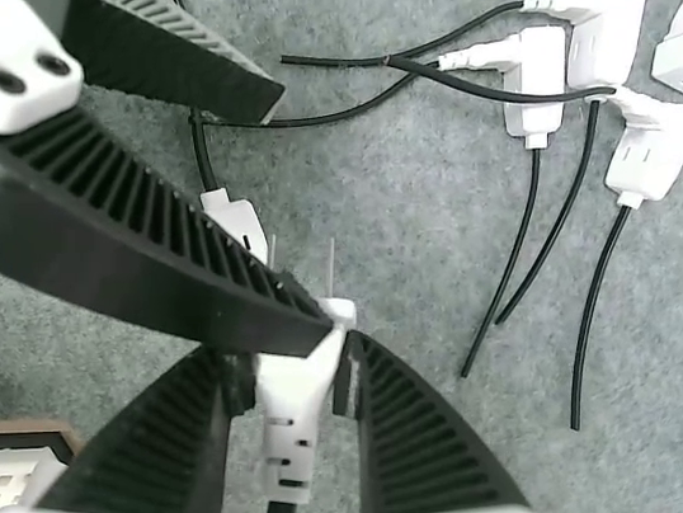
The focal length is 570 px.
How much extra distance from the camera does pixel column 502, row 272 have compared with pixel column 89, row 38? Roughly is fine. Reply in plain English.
Subtracting the depth of pixel column 89, row 38 from that of pixel column 502, row 272 gives 0.18 m.
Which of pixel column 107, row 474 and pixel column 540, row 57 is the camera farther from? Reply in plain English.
Between pixel column 107, row 474 and pixel column 540, row 57, the object deeper in the scene is pixel column 540, row 57.
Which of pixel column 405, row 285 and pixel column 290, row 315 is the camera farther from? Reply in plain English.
Between pixel column 405, row 285 and pixel column 290, row 315, the more distant from the lens is pixel column 405, row 285.
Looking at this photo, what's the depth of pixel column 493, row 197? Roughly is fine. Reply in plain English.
Measured from the camera, pixel column 493, row 197 is 0.31 m away.
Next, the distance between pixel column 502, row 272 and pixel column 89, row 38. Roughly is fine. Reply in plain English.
Measured point to point, pixel column 502, row 272 and pixel column 89, row 38 are 0.24 m apart.
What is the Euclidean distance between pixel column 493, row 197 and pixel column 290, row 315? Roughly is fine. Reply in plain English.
The vector from pixel column 493, row 197 to pixel column 290, row 315 has a length of 0.23 m.
